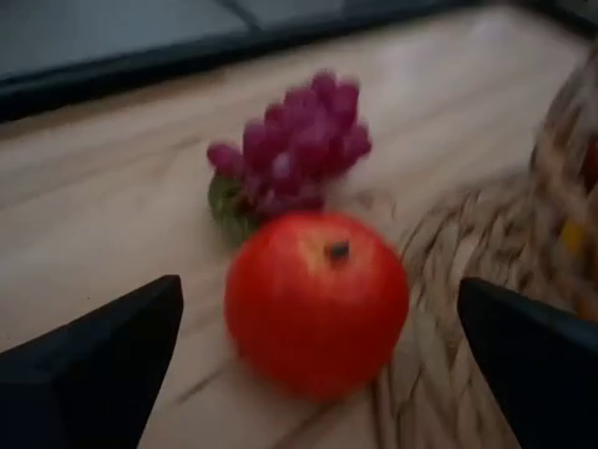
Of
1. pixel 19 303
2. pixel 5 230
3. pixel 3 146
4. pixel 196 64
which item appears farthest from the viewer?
pixel 196 64

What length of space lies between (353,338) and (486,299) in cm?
5.7

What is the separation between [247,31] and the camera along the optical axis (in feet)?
1.17

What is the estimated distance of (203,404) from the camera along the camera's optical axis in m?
0.16

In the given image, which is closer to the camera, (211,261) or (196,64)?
(211,261)

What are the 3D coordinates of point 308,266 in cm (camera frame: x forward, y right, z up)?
(14.5, 0.3, -1.5)

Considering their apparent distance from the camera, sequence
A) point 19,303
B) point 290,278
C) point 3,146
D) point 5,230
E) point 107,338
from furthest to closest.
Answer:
1. point 3,146
2. point 5,230
3. point 19,303
4. point 290,278
5. point 107,338

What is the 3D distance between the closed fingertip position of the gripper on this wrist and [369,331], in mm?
42

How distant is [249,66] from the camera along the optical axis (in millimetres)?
339

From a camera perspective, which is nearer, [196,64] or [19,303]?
[19,303]

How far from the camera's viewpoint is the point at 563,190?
5.50 inches

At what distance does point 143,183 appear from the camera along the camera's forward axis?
0.754 ft

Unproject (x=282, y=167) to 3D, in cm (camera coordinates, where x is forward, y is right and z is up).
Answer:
(20.4, -0.9, 2.9)

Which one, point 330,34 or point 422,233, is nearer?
point 422,233

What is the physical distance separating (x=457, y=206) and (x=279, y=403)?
16.9cm

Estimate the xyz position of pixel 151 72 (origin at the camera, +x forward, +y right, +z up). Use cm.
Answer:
(29.5, -10.9, 11.1)

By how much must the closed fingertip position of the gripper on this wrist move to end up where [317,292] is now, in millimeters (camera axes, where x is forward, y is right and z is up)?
(31, -2, -3)

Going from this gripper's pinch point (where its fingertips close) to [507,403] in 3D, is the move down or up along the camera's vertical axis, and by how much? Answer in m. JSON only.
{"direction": "down", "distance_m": 0.019}

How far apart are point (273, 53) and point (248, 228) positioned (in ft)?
0.72

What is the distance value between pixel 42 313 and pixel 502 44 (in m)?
0.54

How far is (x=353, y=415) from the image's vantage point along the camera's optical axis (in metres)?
0.17

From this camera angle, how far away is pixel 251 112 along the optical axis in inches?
11.64

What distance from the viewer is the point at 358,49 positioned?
0.41m

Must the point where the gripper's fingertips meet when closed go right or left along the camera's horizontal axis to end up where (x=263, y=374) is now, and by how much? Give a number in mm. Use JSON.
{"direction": "left", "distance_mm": 23}

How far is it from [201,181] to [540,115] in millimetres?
330

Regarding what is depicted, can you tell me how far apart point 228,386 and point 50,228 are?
11.9cm

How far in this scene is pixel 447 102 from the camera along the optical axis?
0.37 m
